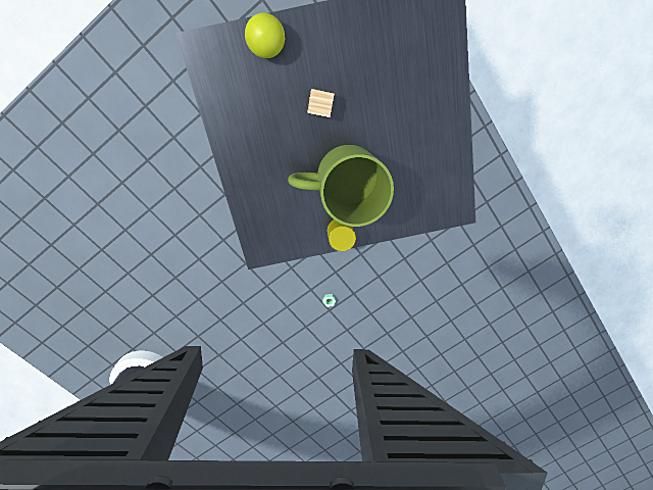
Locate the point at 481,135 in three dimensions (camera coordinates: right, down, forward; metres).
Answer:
(0.199, -0.141, 0.478)

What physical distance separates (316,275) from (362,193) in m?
0.14

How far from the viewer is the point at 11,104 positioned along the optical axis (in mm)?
431

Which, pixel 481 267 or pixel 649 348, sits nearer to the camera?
pixel 481 267

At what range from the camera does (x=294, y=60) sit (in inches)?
16.98

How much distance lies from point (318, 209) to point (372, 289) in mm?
148

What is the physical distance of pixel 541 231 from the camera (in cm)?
53.4

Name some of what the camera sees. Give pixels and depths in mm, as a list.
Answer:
- cube (320, 103): 426 mm
- nut (329, 297): 542 mm
- ball (264, 35): 383 mm
- cylinder (341, 236): 477 mm
- mug (350, 185): 486 mm

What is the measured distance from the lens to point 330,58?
43.3 cm

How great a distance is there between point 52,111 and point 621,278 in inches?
67.29

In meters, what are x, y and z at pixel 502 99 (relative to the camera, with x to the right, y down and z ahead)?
(0.524, -0.433, 1.106)

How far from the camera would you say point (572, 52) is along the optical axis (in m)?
1.07

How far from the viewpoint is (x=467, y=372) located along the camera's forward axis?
62.1 centimetres

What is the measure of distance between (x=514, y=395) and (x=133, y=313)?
0.64 meters

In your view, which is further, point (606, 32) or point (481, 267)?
point (606, 32)

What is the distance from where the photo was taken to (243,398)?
0.61 m

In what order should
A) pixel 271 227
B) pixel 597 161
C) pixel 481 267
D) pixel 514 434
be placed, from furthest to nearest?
pixel 597 161 > pixel 514 434 > pixel 481 267 > pixel 271 227

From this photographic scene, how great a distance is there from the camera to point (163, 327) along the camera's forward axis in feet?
1.81
